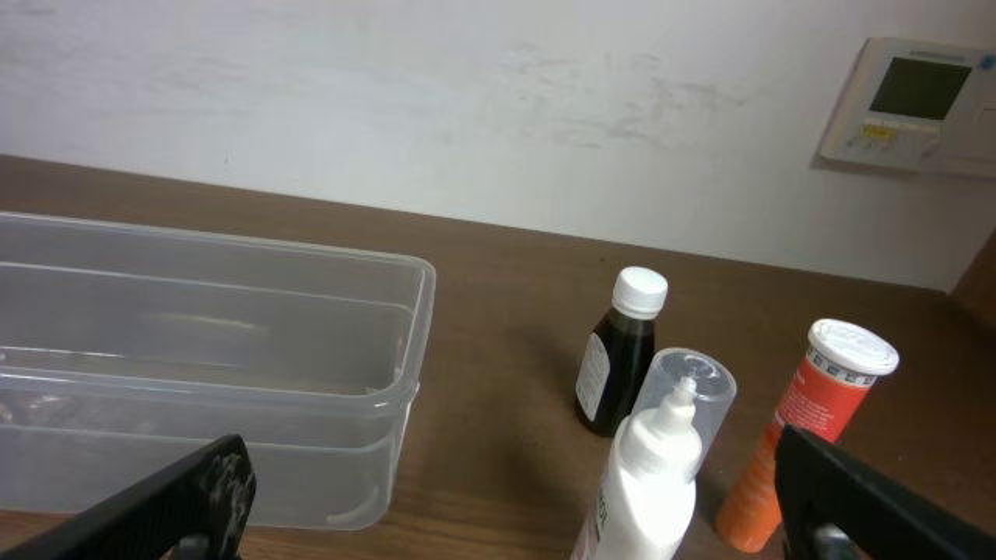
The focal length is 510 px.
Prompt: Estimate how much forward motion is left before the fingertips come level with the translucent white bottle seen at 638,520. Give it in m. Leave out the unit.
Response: 0.052

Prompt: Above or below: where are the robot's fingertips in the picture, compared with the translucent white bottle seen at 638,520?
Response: above

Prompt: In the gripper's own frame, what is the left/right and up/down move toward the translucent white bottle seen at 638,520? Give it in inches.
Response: 2.0 right, 3.0 down

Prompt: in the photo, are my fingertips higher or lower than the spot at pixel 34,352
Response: lower

